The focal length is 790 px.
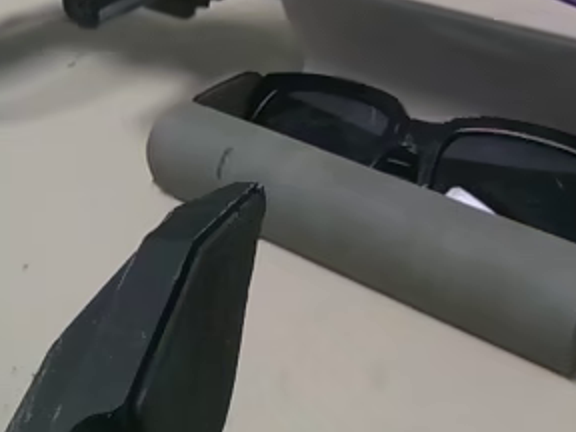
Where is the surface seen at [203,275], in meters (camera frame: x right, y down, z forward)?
(-0.010, 0.007, 0.102)

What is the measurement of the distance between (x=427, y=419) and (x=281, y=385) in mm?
37

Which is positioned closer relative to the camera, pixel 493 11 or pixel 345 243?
pixel 345 243

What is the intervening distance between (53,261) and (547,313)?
145 mm

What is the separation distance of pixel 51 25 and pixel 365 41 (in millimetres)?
177

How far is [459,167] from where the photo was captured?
0.232 meters

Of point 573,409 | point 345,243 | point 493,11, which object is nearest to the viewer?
point 573,409

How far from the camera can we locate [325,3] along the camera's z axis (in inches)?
11.31

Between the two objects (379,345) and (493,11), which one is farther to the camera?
(493,11)

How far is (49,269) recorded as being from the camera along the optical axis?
24.4 cm

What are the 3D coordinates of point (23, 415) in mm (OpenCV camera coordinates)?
(-25, 19, 82)

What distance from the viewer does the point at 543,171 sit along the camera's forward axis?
0.737ft

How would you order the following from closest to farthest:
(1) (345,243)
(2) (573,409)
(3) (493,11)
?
(2) (573,409) → (1) (345,243) → (3) (493,11)

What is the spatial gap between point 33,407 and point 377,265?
0.487ft

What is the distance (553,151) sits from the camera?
23.0 cm

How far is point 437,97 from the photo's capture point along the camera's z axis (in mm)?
281

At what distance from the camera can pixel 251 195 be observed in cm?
12.0

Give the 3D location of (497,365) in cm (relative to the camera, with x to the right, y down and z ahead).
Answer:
(5.3, 3.8, 20.0)

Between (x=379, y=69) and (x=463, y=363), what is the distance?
0.426ft

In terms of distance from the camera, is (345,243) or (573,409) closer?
(573,409)

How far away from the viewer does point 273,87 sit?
0.937ft

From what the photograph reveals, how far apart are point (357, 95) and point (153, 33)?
143 millimetres

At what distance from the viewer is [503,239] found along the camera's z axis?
19.7cm
